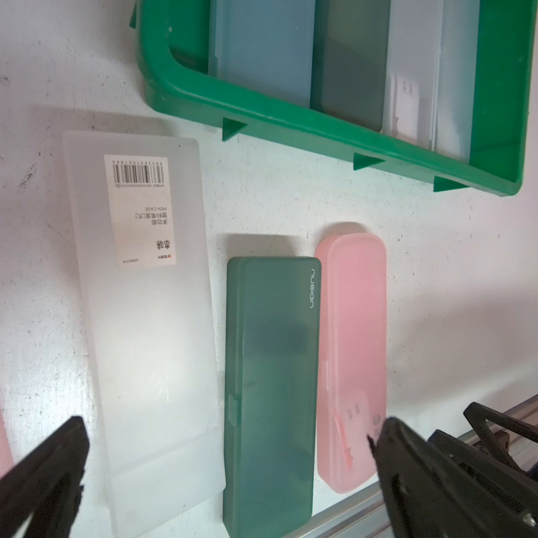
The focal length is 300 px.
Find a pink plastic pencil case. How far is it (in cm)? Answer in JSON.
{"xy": [353, 374], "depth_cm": 26.6}
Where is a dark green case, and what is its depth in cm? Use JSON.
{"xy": [272, 286], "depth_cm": 20.7}
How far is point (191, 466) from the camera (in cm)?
18.6
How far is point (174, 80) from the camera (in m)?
0.127
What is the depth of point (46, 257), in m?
0.161
